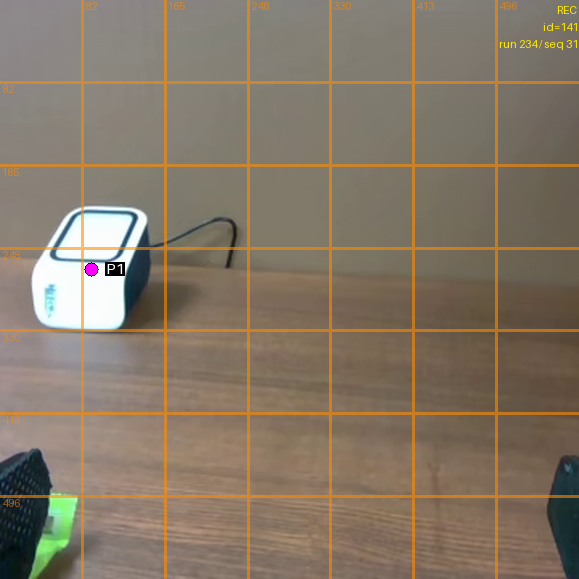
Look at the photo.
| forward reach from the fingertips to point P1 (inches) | 14.7 |
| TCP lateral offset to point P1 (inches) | 7.7 to the left |
